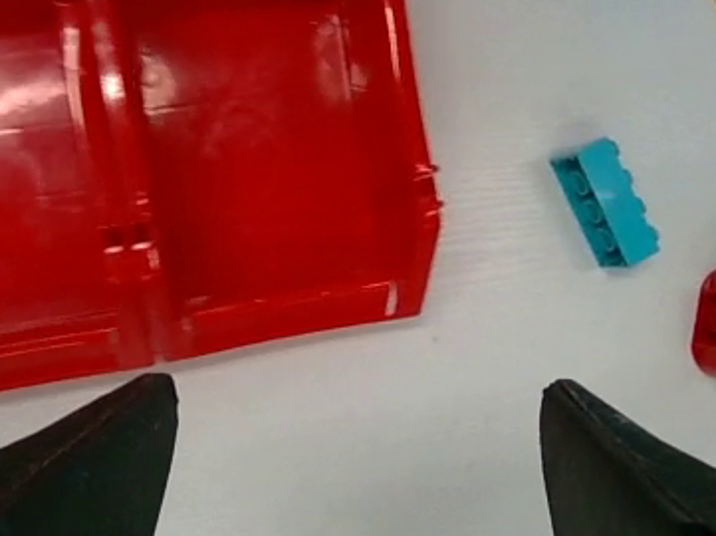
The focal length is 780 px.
Q1. Does the left side of the frame lie nearer to the cyan brick at (605,203) than the right side does?
[A] yes
[B] no
A1. B

Q2. Suppose the cyan brick at (605,203) were carried across to the other side of the gripper. Would the gripper then be to the left of it, as the camera sees it?
[A] no
[B] yes
A2. A

